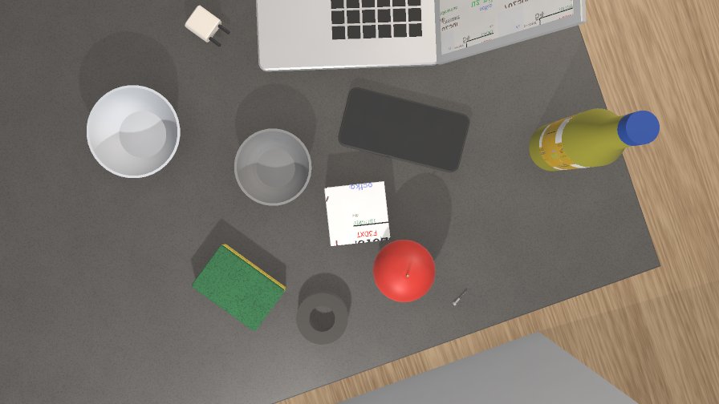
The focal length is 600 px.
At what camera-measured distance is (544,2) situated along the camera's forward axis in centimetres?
60.6

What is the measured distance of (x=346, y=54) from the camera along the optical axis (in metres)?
0.737

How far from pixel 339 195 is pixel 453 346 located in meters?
0.982

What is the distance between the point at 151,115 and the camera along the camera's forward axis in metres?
0.741

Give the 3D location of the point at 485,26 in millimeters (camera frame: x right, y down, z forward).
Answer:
(142, -197, 671)

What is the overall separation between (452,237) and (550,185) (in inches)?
5.55

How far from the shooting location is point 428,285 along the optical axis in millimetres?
698

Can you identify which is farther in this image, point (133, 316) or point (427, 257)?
point (133, 316)

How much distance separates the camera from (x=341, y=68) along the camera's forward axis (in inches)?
29.29

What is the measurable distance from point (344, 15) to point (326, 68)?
0.069m

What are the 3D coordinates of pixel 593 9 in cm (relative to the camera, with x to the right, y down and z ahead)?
(61.8, -51.0, 157.5)

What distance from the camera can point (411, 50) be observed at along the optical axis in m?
0.738

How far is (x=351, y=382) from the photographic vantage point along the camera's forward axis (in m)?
1.576

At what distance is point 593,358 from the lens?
1.589 metres

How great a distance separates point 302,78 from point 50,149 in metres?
0.327

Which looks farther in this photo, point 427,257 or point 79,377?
point 79,377
